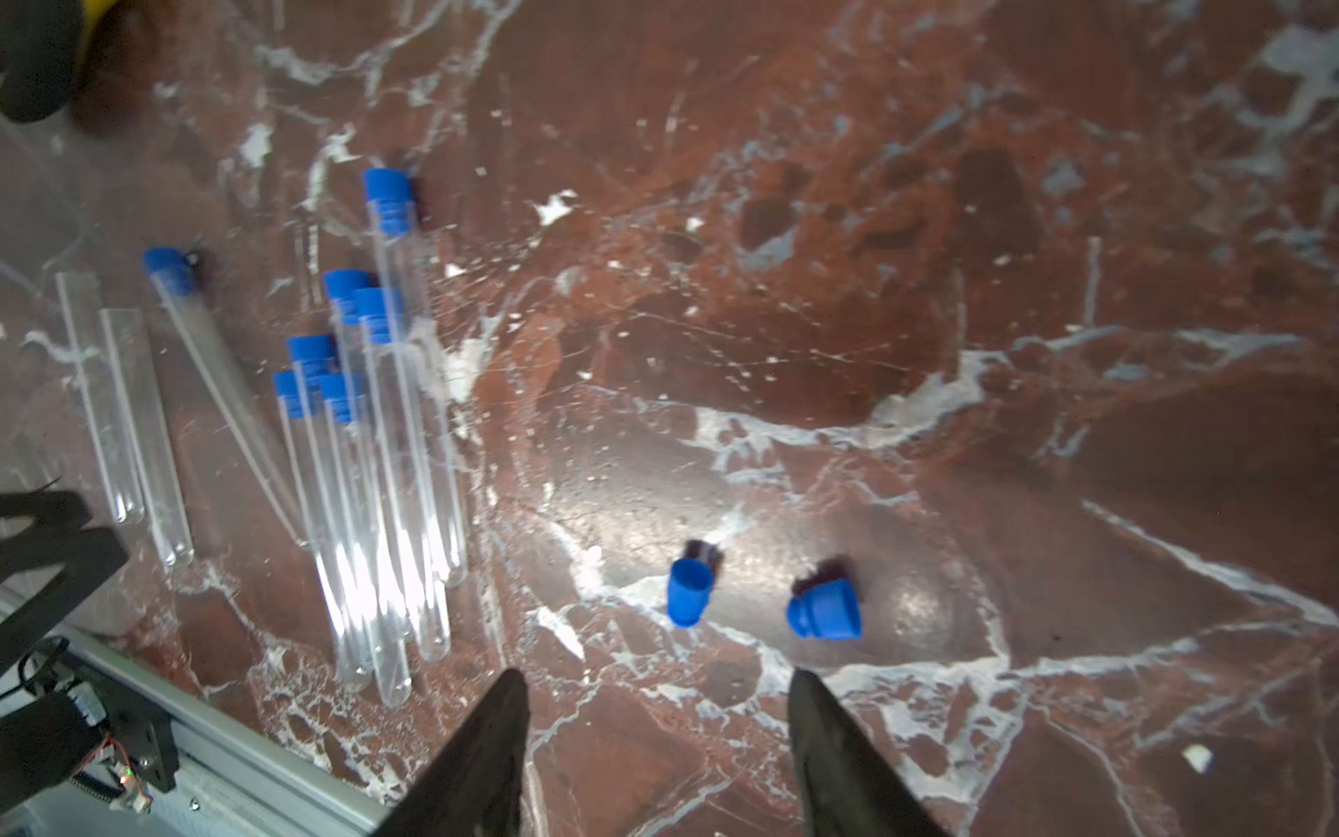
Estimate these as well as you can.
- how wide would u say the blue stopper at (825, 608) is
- 2.1 cm
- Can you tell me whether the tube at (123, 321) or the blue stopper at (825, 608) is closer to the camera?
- the blue stopper
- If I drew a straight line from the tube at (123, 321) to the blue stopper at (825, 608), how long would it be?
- 40.4 cm
